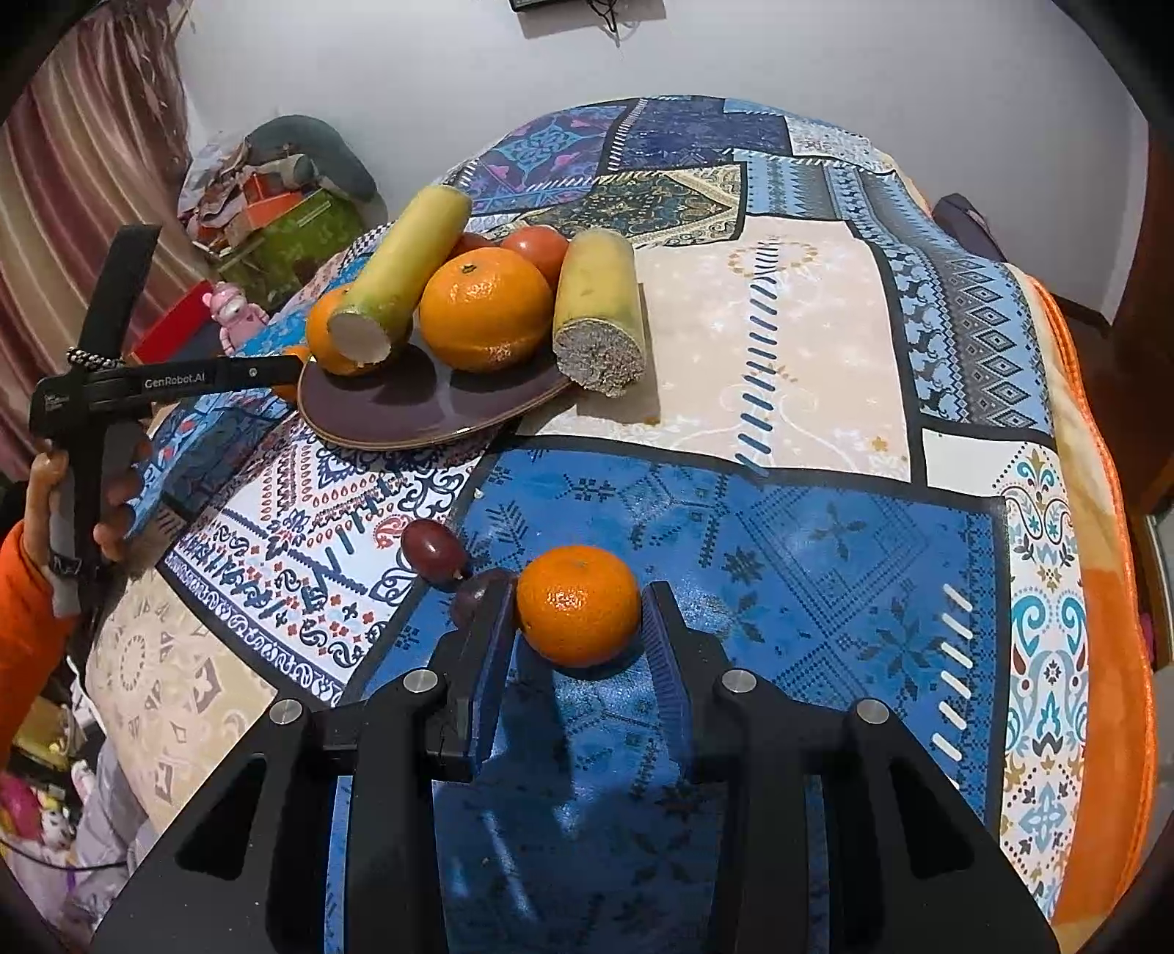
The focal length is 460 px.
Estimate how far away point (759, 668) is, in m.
0.118
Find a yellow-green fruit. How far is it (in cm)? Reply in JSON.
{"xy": [368, 326], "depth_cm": 18.6}
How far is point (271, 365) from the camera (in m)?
0.220
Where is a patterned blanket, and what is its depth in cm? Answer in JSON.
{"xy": [833, 461], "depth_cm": 14.9}
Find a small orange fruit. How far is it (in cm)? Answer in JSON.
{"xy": [577, 594], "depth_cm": 11.0}
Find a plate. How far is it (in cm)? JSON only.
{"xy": [413, 402], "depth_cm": 22.3}
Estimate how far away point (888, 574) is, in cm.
12.2
